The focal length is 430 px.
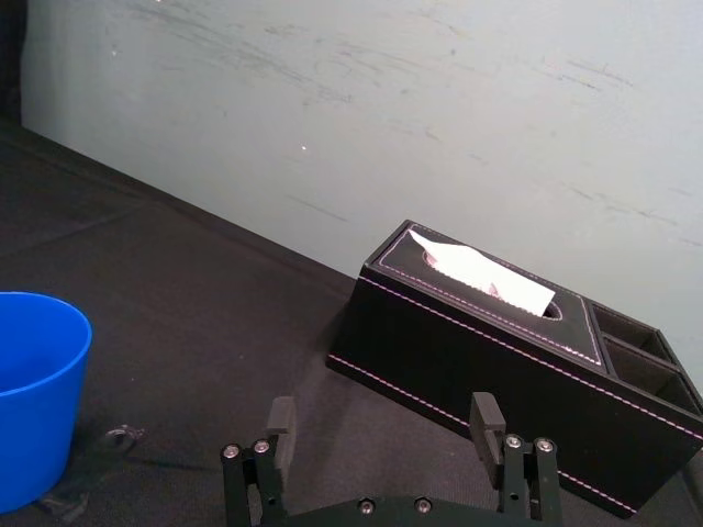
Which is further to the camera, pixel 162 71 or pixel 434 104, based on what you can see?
pixel 162 71

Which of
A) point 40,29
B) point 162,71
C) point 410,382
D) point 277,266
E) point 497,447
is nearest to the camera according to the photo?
point 497,447

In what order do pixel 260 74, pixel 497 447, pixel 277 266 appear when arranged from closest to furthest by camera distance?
pixel 497 447 < pixel 277 266 < pixel 260 74

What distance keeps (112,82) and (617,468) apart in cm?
94.0

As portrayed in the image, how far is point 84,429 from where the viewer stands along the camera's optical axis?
0.234m

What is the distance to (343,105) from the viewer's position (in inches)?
26.54

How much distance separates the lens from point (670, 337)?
639mm

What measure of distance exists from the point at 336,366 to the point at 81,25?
32.71 inches

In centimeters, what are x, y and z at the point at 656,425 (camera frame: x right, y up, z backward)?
(18.6, -9.6, -26.5)

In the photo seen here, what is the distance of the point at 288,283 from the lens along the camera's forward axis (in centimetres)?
42.5

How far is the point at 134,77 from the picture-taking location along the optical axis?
2.549 ft

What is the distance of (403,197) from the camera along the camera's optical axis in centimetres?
69.3

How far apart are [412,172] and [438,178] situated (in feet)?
0.137

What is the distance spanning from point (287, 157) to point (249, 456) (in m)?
0.644

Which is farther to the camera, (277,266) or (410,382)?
(277,266)

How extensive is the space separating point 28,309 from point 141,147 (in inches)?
28.67

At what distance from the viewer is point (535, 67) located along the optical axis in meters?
0.571

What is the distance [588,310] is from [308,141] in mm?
514

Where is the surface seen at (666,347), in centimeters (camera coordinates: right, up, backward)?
(24.7, -6.1, -34.1)

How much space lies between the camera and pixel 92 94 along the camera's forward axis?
32.29 inches

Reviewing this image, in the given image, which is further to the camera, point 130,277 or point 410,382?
point 130,277

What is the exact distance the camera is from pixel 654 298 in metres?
0.625

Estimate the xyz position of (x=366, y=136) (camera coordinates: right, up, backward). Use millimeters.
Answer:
(16, 210, -679)
